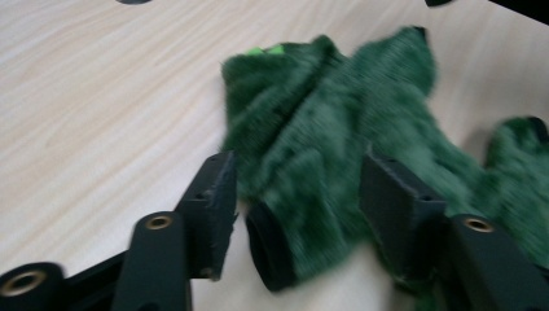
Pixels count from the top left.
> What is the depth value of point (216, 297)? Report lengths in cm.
approximately 15.7 cm
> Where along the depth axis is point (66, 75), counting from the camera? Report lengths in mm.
approximately 224 mm
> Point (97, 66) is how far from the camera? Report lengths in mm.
approximately 231 mm
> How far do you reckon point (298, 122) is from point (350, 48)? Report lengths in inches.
approximately 5.4 in
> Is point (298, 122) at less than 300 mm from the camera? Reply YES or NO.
YES
